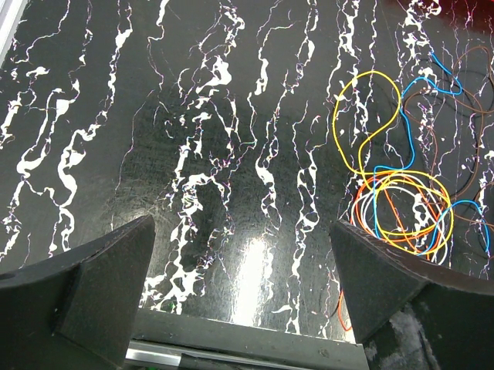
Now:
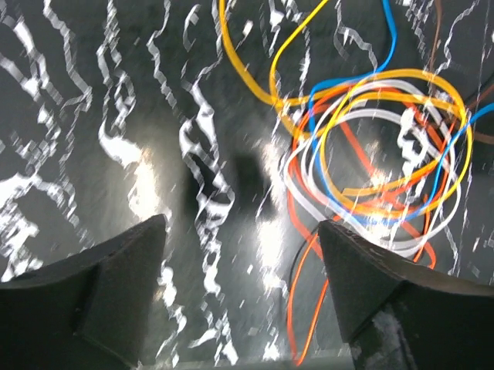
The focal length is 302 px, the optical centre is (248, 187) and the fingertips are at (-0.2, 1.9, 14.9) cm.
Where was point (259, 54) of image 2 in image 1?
[346, 145]
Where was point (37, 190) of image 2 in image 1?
[213, 184]
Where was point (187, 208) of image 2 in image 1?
[293, 216]
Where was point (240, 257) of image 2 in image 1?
[315, 257]
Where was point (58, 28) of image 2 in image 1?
[251, 107]
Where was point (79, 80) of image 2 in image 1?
[253, 133]
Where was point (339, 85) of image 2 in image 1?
[384, 171]
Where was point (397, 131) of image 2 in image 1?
[412, 203]
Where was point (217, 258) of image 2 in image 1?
[302, 254]
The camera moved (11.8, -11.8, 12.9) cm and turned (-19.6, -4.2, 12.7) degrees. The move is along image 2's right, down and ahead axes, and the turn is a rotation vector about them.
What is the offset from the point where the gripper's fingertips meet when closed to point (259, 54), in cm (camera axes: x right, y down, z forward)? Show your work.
In image 1: (346, 145)
Lens distortion: small
With the camera's turn undone = (346, 145) rotated by (19.6, 4.2, -12.7) degrees = (360, -1)
Shift in x = 360 - 259 = 101 px
Pixels from centre = 360 - 248 = 112 px
Depth = (focal length * move right - pixels from centre * move ahead) / shift = (302 * 11.8 - 112 * 12.9) / 101 = (3563.6 - 1444.8) / 101 = 2118.8 / 101 = 21.0 cm
Right of the camera: about 0.8 cm
Down from the camera: about -9.4 cm
From the fingertips = (right, down, depth) - fingertips = (0.8, -9.4, 21.0) - (-0.2, 1.9, 14.9) = (1.0, -11.3, 6.1) cm
Between the fingers? no
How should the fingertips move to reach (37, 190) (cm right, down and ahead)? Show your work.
In image 1: (213, 184)
Lens distortion: small
With the camera's turn undone = (213, 184) rotated by (19.6, 4.2, -12.7) degrees = (222, 83)
Shift in x = 222 - 37 = 185 px
Pixels from centre = 222 - 248 = -26 px
Depth = (focal length * move right - pixels from centre * move ahead) / shift = (302 * 11.8 - (-26) * 12.9) / 185 = (3563.6 - (-335.4)) / 185 = 3899 / 185 = 21.1 cm
Right of the camera: about -14.9 cm
Down from the camera: about 0.2 cm
From the fingertips = (right, down, depth) - fingertips = (-14.9, 0.2, 21.1) - (-0.2, 1.9, 14.9) = (-14.7, -1.7, 6.2) cm
Between the fingers? no
